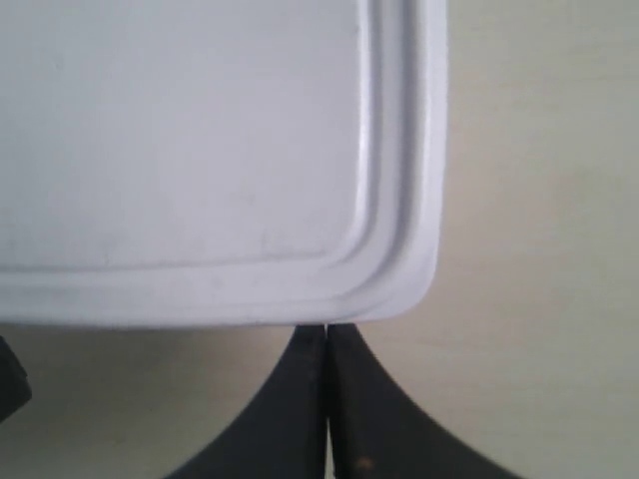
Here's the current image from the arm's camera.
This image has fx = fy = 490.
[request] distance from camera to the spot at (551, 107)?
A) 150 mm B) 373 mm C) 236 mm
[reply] A) 150 mm
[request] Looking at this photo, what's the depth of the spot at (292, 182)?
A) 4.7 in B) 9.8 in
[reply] A) 4.7 in
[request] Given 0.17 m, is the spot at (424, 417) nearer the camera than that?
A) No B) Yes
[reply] B) Yes
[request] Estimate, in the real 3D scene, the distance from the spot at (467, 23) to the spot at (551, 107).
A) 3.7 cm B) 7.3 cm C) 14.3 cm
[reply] A) 3.7 cm
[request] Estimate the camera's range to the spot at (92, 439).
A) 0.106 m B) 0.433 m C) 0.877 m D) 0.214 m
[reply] D) 0.214 m
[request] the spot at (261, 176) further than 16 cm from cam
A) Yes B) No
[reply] B) No
